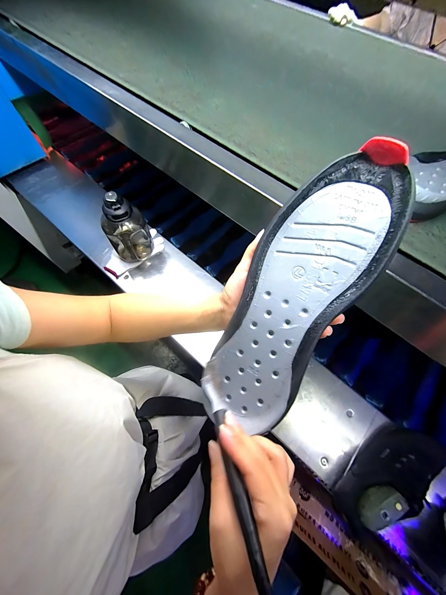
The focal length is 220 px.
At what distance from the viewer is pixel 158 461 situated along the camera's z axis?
0.335 m

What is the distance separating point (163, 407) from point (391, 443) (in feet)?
1.757

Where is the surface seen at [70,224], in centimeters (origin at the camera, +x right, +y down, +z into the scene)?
(-50.4, -24.2, 73.5)

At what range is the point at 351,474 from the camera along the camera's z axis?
50.1 cm

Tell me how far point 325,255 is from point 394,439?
0.567m

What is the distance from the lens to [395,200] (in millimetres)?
190

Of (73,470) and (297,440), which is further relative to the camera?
(297,440)

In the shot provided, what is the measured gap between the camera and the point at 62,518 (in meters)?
0.144

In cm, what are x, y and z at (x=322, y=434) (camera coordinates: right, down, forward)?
(24.7, 34.2, 55.5)

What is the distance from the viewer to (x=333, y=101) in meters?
0.446

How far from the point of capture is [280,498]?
0.170 metres

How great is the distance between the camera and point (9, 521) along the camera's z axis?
0.400 feet

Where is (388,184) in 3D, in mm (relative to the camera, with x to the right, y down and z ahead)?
(143, -98, 192)

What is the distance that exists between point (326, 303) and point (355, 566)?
763 mm

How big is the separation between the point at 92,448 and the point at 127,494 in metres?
0.063

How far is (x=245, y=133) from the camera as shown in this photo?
392mm

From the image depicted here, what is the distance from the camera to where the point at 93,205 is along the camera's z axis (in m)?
0.762

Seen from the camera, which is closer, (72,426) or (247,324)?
(72,426)

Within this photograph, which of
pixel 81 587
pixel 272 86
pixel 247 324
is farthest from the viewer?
pixel 272 86

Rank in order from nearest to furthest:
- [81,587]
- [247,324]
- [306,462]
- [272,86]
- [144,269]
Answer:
[81,587] → [247,324] → [272,86] → [306,462] → [144,269]

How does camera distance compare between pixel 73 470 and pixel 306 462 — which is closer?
pixel 73 470

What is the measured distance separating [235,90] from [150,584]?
83.8 cm

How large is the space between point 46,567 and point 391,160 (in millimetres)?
365
